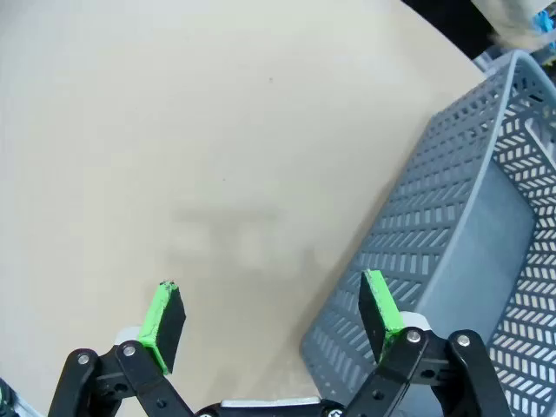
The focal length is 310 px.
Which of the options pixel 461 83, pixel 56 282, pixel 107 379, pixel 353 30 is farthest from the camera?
pixel 461 83

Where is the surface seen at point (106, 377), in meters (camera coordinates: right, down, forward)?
(-0.055, 0.051, 0.081)

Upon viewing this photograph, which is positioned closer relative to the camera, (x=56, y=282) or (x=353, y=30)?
(x=56, y=282)

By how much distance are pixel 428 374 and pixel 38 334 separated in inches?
11.35

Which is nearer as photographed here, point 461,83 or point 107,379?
point 107,379

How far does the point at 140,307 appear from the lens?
0.226 m

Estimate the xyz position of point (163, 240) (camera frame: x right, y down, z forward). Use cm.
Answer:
(-8.8, 1.9, 23.3)

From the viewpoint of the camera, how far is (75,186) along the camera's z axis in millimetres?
222

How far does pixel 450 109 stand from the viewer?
0.794ft

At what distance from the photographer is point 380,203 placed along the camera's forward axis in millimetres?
267

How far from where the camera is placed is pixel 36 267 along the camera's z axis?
0.690 feet

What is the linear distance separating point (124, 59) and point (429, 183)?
0.272m

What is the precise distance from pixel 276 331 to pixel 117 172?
180mm

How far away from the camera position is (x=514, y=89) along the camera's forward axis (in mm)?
204

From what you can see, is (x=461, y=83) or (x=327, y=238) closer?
(x=327, y=238)

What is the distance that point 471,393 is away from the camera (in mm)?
67

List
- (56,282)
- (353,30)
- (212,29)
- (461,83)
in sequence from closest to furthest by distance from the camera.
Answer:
1. (56,282)
2. (212,29)
3. (353,30)
4. (461,83)

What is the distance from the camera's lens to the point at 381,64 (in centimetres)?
28.0

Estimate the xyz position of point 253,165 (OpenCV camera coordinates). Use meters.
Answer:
(-0.020, -0.040, 0.250)

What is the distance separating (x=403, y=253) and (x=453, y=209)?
0.139 ft

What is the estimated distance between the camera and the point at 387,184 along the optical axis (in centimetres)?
27.0

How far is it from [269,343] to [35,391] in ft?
0.764

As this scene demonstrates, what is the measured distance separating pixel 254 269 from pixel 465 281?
0.697ft
